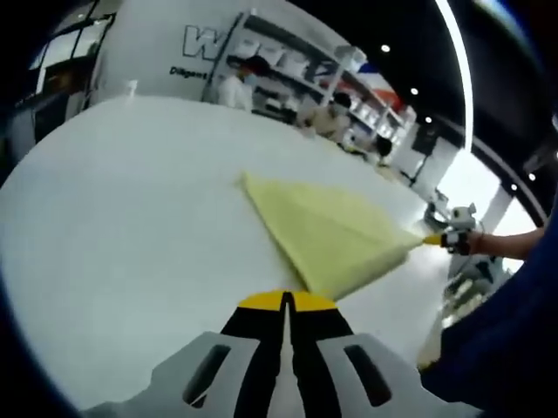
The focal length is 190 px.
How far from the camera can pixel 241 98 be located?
1384 millimetres

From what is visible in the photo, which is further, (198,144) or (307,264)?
(198,144)

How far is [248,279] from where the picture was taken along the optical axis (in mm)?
159

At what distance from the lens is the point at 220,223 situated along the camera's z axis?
20.1 cm

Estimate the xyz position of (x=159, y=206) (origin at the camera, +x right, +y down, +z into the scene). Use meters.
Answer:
(-0.140, -0.003, 0.177)

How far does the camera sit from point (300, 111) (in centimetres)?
194.2

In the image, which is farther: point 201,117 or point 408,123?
point 408,123

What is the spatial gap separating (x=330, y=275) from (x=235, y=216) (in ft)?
0.440

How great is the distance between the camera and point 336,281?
0.643ft

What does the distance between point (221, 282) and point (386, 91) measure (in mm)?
5001

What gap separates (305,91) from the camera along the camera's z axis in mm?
2731

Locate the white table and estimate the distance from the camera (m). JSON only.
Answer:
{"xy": [131, 218], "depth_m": 0.145}

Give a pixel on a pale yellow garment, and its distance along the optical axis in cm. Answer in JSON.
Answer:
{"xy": [327, 231], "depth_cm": 27.4}

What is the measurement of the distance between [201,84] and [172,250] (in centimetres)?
274.1

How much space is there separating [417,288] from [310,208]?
24.9cm

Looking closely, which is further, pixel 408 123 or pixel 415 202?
pixel 408 123

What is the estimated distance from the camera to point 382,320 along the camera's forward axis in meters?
0.167

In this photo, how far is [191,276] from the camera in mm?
135

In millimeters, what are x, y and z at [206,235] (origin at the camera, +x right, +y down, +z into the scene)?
(-80, 27, 178)
